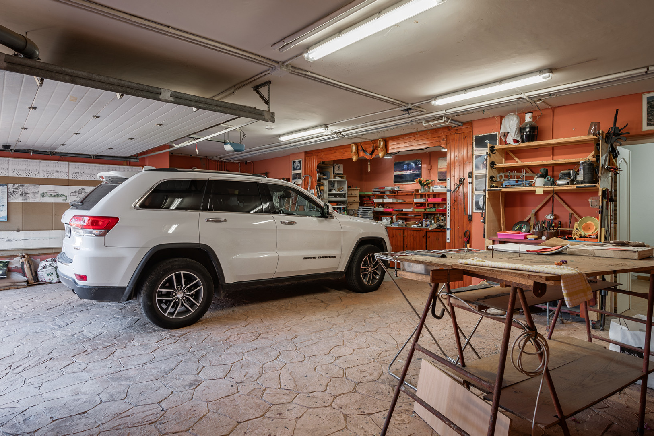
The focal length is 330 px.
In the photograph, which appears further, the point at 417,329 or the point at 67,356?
the point at 67,356

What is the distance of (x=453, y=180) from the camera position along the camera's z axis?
6.75 m

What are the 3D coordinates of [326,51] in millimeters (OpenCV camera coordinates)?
(-3, -1717, 3461)

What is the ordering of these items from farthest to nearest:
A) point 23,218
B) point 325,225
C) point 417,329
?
point 23,218 > point 325,225 > point 417,329

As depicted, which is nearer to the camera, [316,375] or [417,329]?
[417,329]

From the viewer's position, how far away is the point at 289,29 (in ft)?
10.8

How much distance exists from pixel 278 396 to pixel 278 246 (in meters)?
2.20

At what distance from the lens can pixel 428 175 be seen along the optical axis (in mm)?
9830

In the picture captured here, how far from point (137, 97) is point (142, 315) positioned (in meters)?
2.64

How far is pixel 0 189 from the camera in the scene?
20.8ft

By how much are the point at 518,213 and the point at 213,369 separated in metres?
5.60

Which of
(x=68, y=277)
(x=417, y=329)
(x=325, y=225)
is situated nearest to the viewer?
(x=417, y=329)

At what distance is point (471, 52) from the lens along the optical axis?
3.79 metres

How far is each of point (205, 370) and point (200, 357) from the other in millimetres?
277

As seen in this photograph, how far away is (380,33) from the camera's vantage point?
338 cm

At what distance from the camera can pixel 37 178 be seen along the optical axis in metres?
6.82

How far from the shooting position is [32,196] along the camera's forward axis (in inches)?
265

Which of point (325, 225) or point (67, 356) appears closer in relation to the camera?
point (67, 356)

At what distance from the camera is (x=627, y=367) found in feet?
6.85

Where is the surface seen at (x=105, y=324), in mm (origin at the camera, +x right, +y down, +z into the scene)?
(-2614, 1261, 3875)

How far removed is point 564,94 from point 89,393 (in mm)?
6485

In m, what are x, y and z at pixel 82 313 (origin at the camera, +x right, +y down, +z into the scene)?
(-3.22, 1.26, 4.32)

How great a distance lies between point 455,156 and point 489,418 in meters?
5.90
